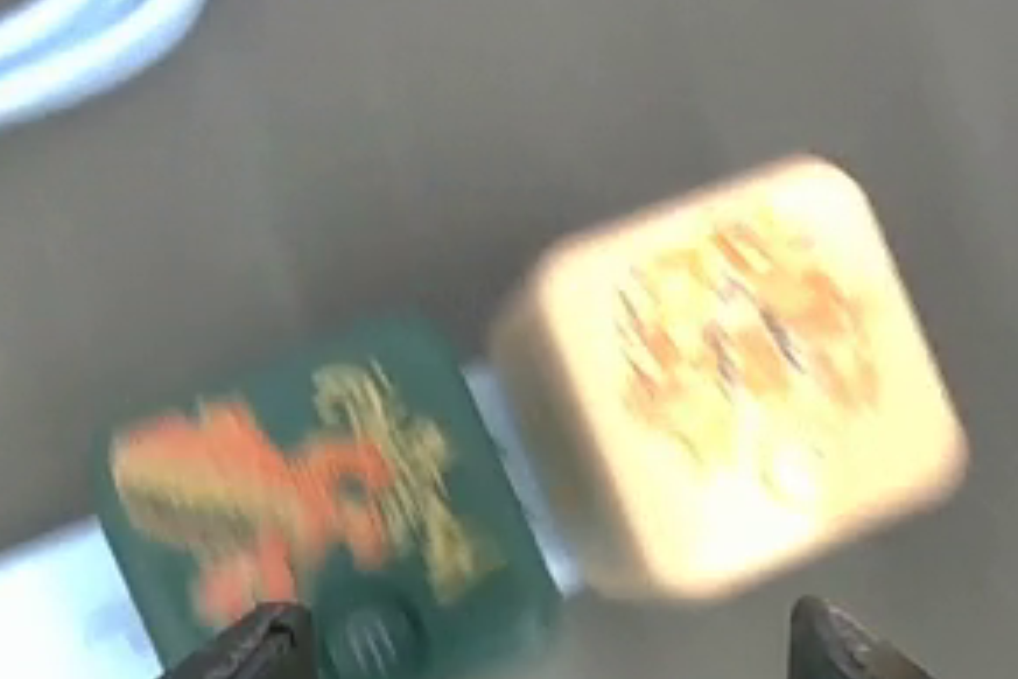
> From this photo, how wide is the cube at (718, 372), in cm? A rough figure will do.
6
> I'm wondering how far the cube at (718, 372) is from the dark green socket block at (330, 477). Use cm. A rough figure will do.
6
